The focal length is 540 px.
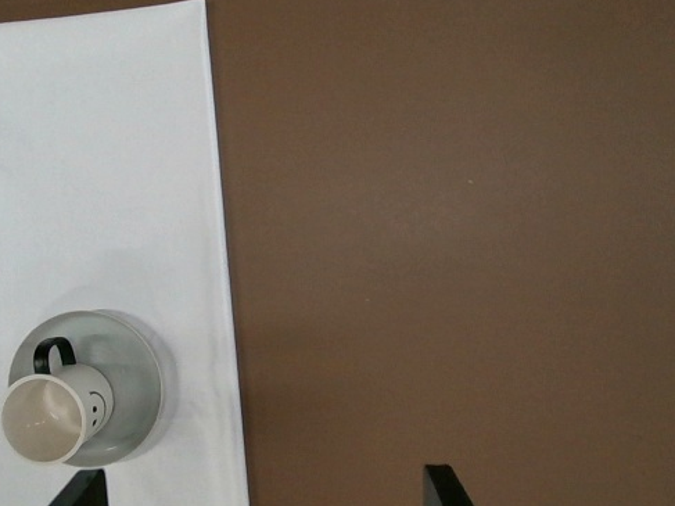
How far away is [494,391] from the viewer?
61.4 centimetres

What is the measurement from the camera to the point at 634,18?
2.038 feet

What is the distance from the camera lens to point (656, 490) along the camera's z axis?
2.006ft

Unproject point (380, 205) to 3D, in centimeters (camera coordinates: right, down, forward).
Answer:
(4.8, -5.3, 61.8)

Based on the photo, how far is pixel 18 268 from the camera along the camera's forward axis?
61.6cm

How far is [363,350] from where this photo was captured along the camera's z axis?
615 millimetres

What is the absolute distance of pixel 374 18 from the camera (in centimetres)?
62.1

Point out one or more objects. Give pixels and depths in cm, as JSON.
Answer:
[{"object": "mug", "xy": [47, 417], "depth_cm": 57.5}]

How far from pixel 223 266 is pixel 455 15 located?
385 mm

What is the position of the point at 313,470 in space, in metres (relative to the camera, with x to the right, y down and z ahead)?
(-0.028, 0.254, 0.613)

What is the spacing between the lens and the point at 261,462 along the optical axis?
61.3 centimetres

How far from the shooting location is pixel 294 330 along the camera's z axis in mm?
616

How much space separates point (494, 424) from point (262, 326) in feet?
0.943

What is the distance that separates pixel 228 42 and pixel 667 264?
55.4 centimetres

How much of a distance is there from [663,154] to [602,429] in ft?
1.027
